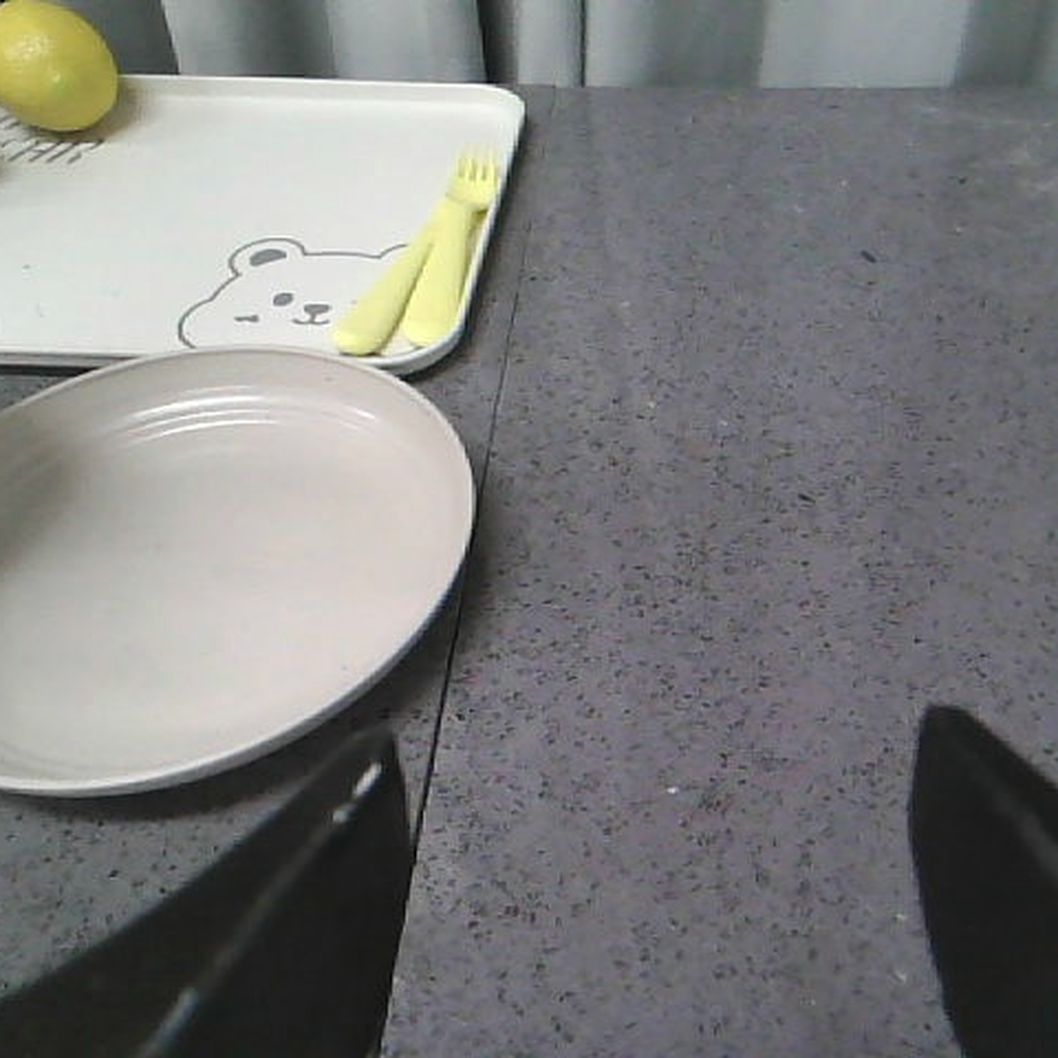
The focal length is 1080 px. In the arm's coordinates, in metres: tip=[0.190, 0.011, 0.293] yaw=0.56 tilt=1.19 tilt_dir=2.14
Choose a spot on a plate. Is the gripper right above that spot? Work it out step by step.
Plate: pixel (208, 538)
Going straight down, the gripper lands: below the image
Error right in the image ≈ -0.170 m
Error up in the image ≈ 0.216 m
Image right, in the arm's axes = (cos(yaw), sin(yaw)) = (cos(0.56), sin(0.56)) = (0.847, 0.531)
Image up, in the arm's axes = (-sin(yaw), cos(yaw)) = (-0.531, 0.847)
Move = error right × image right + error up × image up = -0.170 × (0.847, 0.531) + 0.216 × (-0.531, 0.847) = (-0.259, 0.093) m
Target = tip + move = (0.190, 0.011) + (-0.259, 0.093) = (-0.069, 0.104) m
Length of the move = √((-0.259)² + 0.093²) = 0.275 m
Lined up (within 0.02 m)? 0.275 ≥ 0.02, so no
